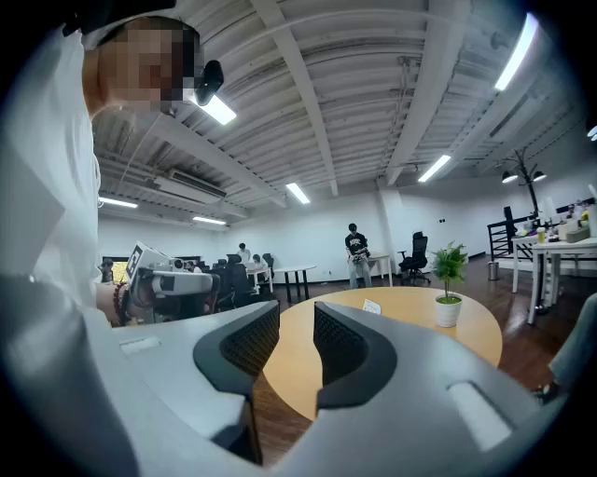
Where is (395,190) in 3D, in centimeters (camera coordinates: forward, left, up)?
(361.7, -290.4, 132.6)

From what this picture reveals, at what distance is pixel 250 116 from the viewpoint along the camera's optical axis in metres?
1.613

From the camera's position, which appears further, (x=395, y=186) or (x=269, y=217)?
(x=269, y=217)

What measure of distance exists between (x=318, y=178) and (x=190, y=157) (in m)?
3.011

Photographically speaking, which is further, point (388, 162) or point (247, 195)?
point (247, 195)

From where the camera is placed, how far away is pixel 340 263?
417.2cm

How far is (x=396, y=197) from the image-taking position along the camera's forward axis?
359.4cm

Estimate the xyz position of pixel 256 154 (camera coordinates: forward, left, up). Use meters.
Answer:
(2.446, 0.804, 1.561)

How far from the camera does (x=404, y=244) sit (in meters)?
3.393

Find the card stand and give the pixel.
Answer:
[373,305]

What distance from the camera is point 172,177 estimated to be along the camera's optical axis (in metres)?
2.127

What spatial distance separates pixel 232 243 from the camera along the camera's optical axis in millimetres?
5776

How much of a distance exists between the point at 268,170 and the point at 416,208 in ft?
13.969

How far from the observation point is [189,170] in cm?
242.2

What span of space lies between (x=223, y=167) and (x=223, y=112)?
4.715ft

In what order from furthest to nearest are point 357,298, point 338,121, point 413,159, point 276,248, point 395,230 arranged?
point 276,248, point 395,230, point 413,159, point 338,121, point 357,298

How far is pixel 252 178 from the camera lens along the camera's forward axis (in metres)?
2.921

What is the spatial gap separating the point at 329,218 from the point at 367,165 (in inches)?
76.30
